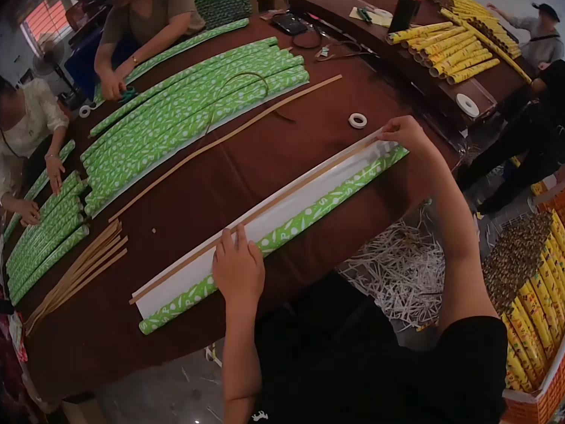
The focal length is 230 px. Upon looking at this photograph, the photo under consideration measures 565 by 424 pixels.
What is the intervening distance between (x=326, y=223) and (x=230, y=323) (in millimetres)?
244

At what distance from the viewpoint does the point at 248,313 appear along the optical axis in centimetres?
34.1

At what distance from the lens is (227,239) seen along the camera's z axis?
0.395m

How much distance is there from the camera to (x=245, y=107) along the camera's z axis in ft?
1.714

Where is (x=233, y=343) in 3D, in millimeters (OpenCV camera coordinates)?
(-82, 211, 322)

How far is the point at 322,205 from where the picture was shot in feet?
1.368

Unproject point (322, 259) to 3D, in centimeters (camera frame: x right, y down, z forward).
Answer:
(7.2, 8.7, 41.2)

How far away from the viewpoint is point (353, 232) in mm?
419

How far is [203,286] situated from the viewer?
375 millimetres

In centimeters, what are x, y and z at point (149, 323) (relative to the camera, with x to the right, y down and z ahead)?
(-26.1, 21.3, 35.4)

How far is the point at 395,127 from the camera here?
1.371 feet

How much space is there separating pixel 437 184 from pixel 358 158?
18.0 cm

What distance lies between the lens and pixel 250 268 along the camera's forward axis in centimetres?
36.3

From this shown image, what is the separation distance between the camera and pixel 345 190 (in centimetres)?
42.5
